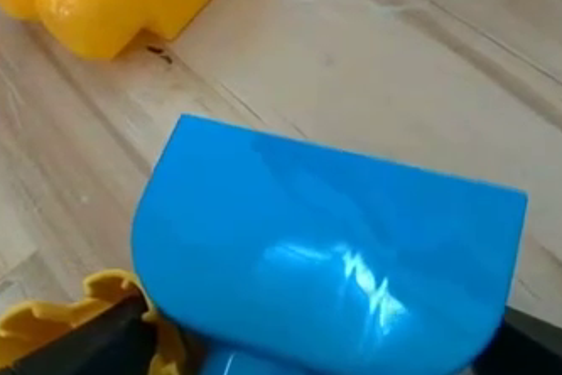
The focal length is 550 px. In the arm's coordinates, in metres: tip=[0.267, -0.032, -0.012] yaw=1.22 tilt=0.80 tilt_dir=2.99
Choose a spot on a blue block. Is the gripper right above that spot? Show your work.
Blue block: at (331, 303)
Where the gripper would land: (315, 322)
Gap right in the image ≈ 0.005 m
Gap up in the image ≈ -0.005 m (measured in the arm's xy plane; from this camera angle, the point appears above the landing spot)
Image right, in the arm's axes = (cos(yaw), sin(yaw)) = (cos(1.22), sin(1.22)) = (0.344, 0.939)
Image up, in the arm's axes = (-sin(yaw), cos(yaw)) = (-0.939, 0.344)
Move = gap right · image right + gap up · image up = 0.005 · (0.344, 0.939) + (-0.005) · (-0.939, 0.344) = (0.006, 0.003) m
New position = tip + move = (0.267, -0.032) + (0.006, 0.003) = (0.273, -0.029) m
Length of the move = √(0.006² + 0.003²) = 0.007 m
Lined up (within 0.02 m)? 0.007 < 0.02, so yes
